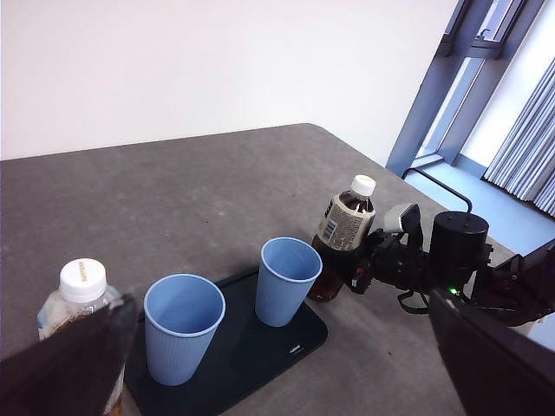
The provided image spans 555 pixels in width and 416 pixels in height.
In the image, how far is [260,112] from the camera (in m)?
1.093

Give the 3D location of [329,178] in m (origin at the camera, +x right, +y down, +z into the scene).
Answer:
(0.116, -0.077, 0.993)

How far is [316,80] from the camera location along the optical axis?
3.853 ft

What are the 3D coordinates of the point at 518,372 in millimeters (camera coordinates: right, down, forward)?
(48, 33, 80)

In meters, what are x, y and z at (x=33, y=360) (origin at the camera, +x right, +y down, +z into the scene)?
(-0.053, 0.032, 0.083)

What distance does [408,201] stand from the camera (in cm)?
99.1

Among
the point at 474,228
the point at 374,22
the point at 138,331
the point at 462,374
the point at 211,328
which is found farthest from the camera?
the point at 374,22

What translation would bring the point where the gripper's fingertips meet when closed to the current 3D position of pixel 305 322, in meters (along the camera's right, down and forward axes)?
(0.031, 0.141, 0.463)

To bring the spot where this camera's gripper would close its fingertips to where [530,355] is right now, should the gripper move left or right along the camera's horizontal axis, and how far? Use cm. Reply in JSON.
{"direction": "right", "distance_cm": 5.0}

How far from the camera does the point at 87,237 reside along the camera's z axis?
613mm

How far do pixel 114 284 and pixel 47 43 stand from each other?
0.415m

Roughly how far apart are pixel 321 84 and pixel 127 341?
1178 millimetres

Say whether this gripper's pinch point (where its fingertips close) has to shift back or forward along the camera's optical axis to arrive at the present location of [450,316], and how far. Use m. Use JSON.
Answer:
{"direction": "back", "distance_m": 0.019}

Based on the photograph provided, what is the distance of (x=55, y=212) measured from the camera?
25.07 inches

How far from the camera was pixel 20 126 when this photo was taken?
2.271 ft

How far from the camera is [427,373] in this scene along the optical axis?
1.884 feet

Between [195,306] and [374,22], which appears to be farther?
[374,22]

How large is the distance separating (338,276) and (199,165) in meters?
0.435

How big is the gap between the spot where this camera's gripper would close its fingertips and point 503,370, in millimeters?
60

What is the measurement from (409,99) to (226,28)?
105.6 cm

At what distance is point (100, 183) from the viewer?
72.8 centimetres

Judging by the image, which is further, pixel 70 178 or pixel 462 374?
pixel 70 178

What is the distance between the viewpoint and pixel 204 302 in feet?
1.501

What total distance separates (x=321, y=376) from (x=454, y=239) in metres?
0.247

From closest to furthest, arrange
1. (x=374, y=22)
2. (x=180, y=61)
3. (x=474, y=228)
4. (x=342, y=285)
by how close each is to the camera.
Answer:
(x=474, y=228), (x=342, y=285), (x=180, y=61), (x=374, y=22)

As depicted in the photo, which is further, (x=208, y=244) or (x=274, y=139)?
(x=274, y=139)

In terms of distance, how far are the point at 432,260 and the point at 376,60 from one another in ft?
3.347
